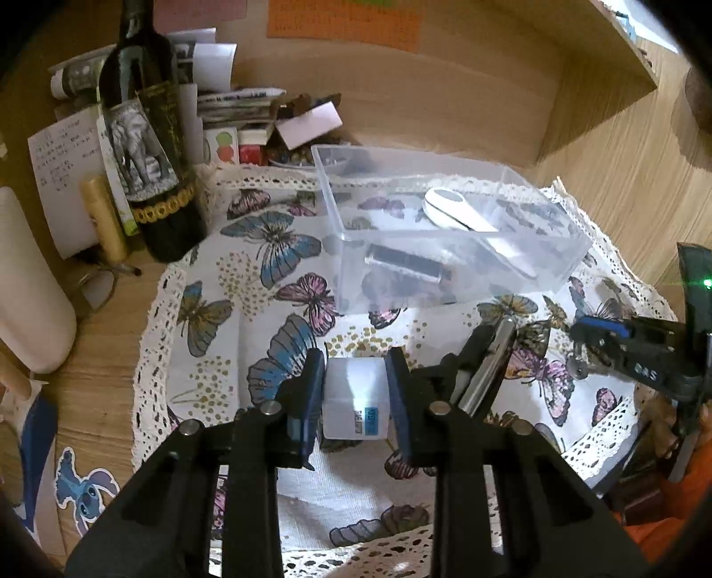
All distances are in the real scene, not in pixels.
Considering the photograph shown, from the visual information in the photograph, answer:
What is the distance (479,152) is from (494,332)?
381mm

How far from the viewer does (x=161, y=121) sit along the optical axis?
0.449ft

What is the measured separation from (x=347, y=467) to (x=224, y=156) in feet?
0.94

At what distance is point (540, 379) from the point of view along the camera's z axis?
170 millimetres

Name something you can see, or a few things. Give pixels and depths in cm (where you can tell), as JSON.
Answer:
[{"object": "clear plastic bin", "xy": [445, 276]}, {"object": "butterfly-print cloth", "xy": [249, 285], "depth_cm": 20.3}, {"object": "dark wine bottle", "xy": [147, 147], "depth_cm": 14.0}, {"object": "small white block", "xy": [353, 400], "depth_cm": 10.3}, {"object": "dark cylinder", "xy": [407, 265], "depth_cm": 16.8}]

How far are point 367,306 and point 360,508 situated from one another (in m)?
0.13

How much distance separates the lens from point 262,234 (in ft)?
0.78

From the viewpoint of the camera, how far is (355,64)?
0.28m

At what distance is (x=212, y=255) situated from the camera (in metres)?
0.21

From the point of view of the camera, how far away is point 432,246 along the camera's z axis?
6.24 inches

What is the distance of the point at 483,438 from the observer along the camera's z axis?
0.213 feet

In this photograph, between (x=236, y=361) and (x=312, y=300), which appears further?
(x=312, y=300)

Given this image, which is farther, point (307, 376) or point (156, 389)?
point (156, 389)

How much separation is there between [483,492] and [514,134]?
556 millimetres

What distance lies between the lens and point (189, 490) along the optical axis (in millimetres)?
42

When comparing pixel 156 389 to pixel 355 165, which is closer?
pixel 156 389

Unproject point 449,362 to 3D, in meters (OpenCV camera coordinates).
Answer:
(0.061, 0.049, 0.166)

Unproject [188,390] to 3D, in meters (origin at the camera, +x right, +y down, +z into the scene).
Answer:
(-0.101, 0.062, 0.135)
